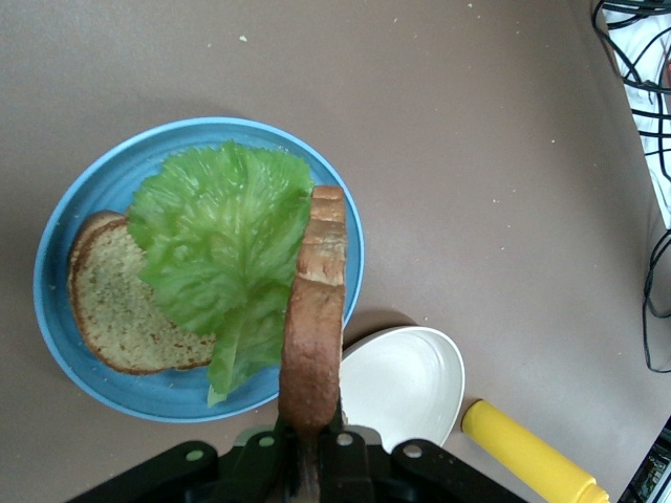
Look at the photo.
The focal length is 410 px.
Q1. Toward the top slice at x=314, y=335, how far does the lettuce at x=220, y=262 need to go in each camera direction: left/right, up/down, forward/back? (Unit: inches)
A1. 1.9 inches to the right / 0.8 inches down / 2.7 inches back

Q2. The top slice wider than 1.2 inches? Write 1 for yes and 0 for no.
A2. 0

